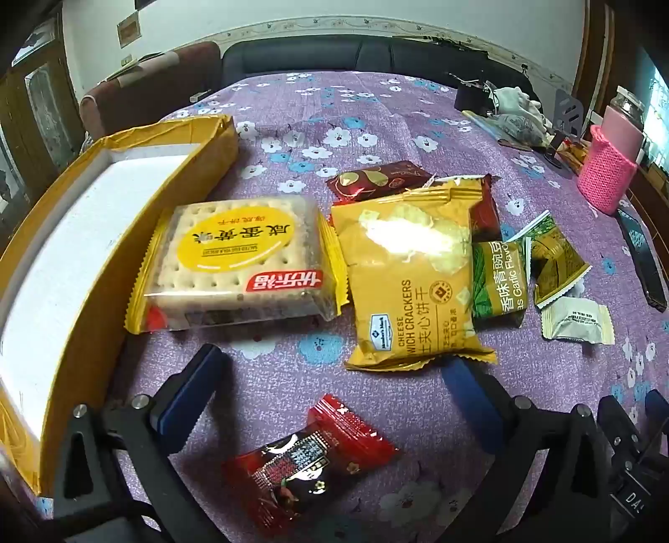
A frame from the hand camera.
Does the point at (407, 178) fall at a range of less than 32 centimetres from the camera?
yes
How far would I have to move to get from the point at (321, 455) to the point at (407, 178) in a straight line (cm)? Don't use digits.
eighteen centimetres
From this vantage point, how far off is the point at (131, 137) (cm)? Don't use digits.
twenty centimetres
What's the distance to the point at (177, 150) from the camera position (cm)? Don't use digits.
twenty-one centimetres
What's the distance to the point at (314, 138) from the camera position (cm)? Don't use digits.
twenty-two centimetres
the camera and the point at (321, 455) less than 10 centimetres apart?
yes
